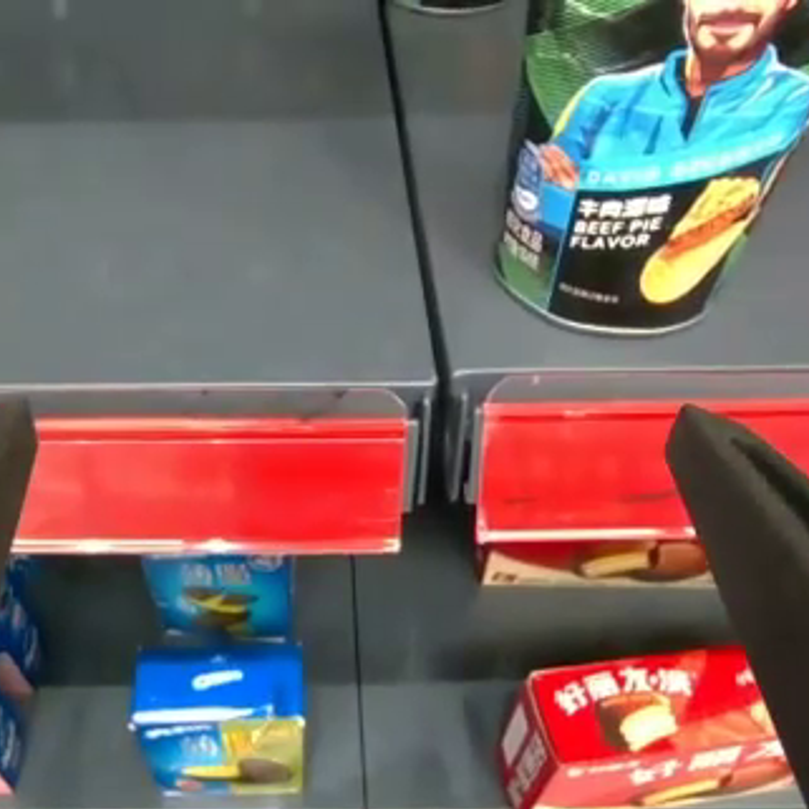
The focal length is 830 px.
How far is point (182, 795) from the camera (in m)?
0.547
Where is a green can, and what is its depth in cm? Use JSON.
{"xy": [674, 86], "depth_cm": 18.5}
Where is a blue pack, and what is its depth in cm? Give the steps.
Position in the image: (220, 696)
Edges: (132, 719), (303, 719)
Apparent size = 303 - 132 = 171 px
True size: about 9.6 cm
Depth = focal length * true size / apparent size = 830 * 9.6 / 171 = 46.6 cm
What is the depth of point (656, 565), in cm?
61.5
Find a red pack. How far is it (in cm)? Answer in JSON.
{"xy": [636, 732], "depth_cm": 46.7}
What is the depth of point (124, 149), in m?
0.298
